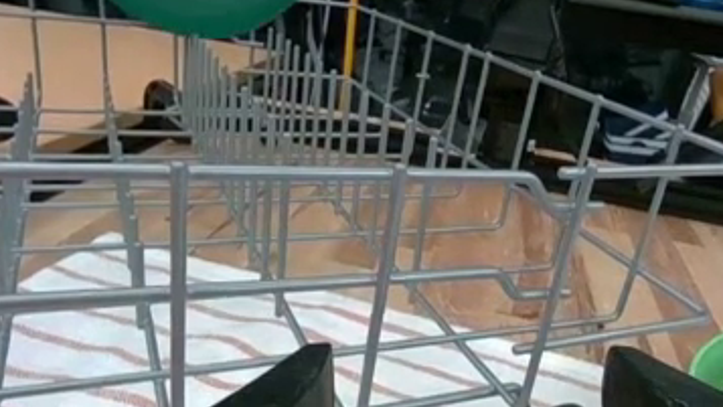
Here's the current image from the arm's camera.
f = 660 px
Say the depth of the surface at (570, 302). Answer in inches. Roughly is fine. The distance from the camera to the surface at (570, 302) is 18 in.
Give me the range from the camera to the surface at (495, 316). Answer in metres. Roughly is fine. The z-distance from the camera to the surface at (495, 316) is 0.43 m.
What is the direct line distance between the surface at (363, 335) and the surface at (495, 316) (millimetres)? As the crow flies, the surface at (363, 335) to the surface at (495, 316) is 99 mm.
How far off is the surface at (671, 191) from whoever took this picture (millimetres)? The range from the camera to the surface at (671, 191) is 711 mm.
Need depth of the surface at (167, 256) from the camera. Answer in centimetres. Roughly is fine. From the viewpoint of this photo, the surface at (167, 256) is 45 cm away.
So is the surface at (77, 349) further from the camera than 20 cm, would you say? Yes.
